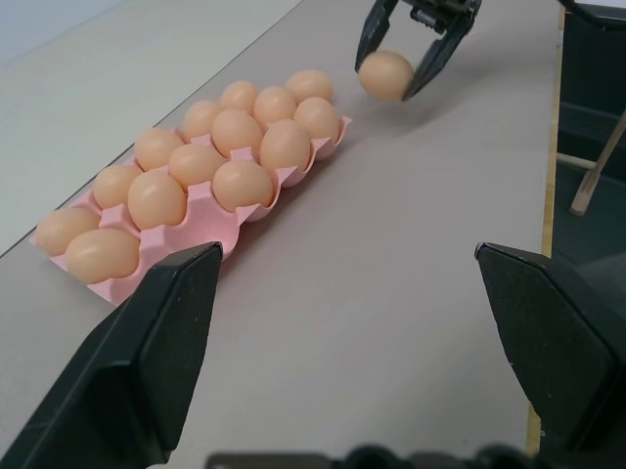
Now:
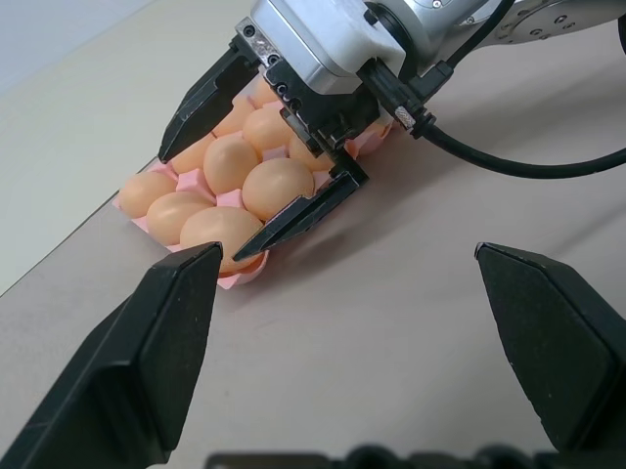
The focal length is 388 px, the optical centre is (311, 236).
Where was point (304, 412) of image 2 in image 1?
[228, 448]
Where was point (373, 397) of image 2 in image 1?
[294, 427]
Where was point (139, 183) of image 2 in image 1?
[58, 219]
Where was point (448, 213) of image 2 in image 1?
[365, 245]
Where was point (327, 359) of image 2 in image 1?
[251, 392]
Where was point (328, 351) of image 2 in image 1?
[252, 384]
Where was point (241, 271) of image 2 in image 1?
hidden
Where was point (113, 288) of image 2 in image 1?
[29, 331]
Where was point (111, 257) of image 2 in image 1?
[27, 297]
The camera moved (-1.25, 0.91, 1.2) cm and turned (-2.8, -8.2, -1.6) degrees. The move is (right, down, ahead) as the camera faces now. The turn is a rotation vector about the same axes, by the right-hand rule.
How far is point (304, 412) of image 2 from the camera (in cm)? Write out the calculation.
Match in image 1: (228, 448)
Lens distortion: small
Without the rotation = (228, 448) rotated by (2.8, 8.2, 1.6) degrees = (281, 418)
Disparity in x = 281 − 304 = -23 px
Pixels from centre = 281 − 311 = -30 px
Depth = (focal length × move right − pixels from centre × move ahead) ÷ disparity = (388 × (-1.25) − (-30) × 1.2) ÷ (-23) = (-485 − (-36)) ÷ (-23) = -449 ÷ (-23) = 19.5 cm
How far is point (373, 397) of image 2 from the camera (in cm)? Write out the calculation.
Match in image 1: (294, 427)
Lens distortion: small
Without the rotation = (294, 427) rotated by (2.8, 8.2, 1.6) degrees = (344, 405)
Disparity in x = 344 − 373 = -29 px
Pixels from centre = 344 − 311 = 33 px
Depth = (focal length × move right − pixels from centre × move ahead) ÷ disparity = (388 × (-1.25) − 33 × 1.2) ÷ (-29) = (-485 − 39.6) ÷ (-29) = -524.6 ÷ (-29) = 18.1 cm
